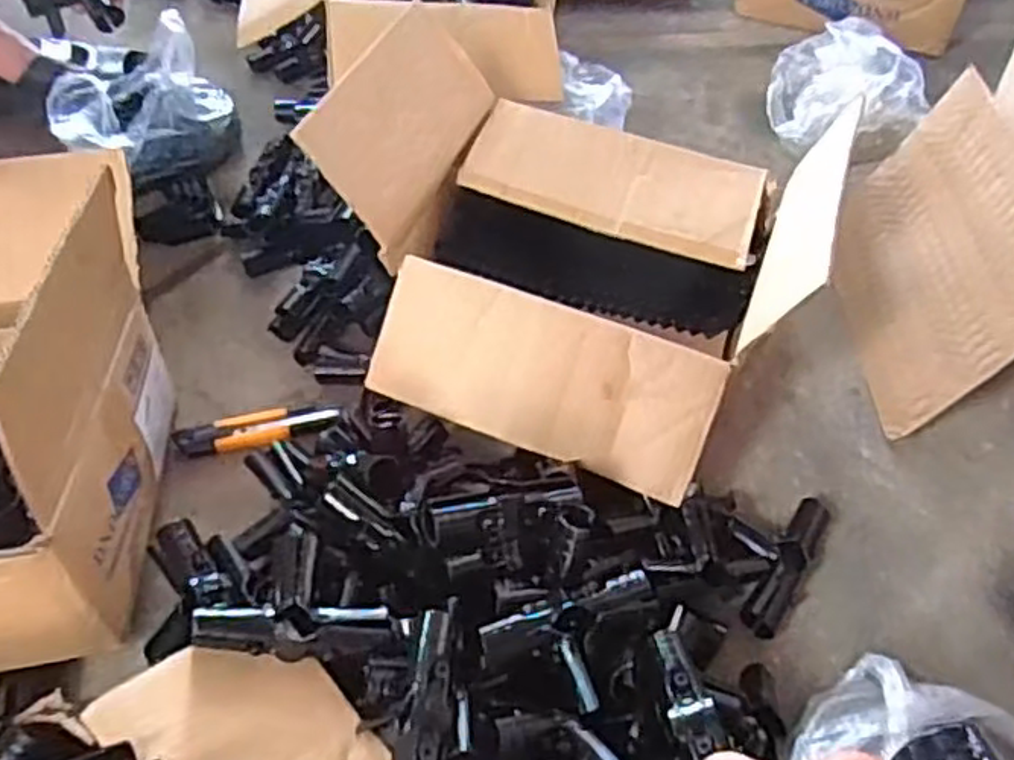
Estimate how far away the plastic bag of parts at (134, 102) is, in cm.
106.5
